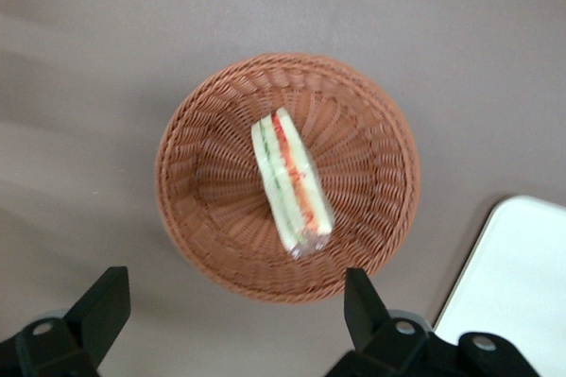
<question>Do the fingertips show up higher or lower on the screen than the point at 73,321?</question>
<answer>higher</answer>
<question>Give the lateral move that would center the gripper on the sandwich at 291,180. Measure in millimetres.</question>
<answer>right 37</answer>
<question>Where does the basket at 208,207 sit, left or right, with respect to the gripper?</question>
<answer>left</answer>
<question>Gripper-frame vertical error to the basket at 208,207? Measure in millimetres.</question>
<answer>down 62</answer>
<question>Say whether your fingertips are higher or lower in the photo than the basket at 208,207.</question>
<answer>lower</answer>
